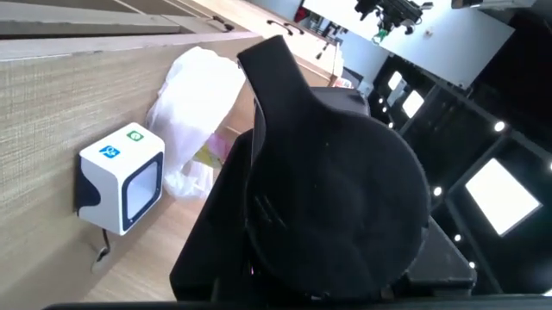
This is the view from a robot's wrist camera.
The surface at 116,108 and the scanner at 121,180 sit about 9.4 cm from each other.
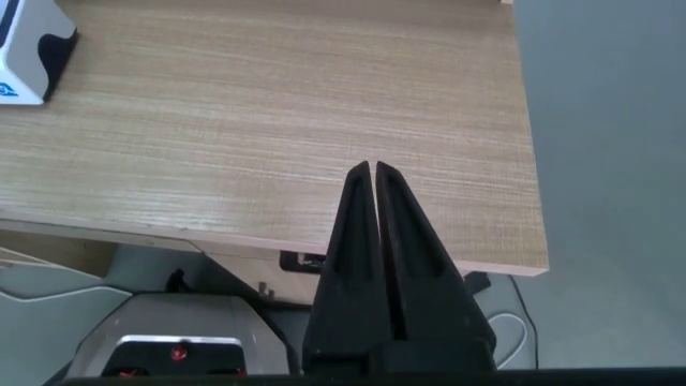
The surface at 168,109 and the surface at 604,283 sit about 123.3 cm from each other.
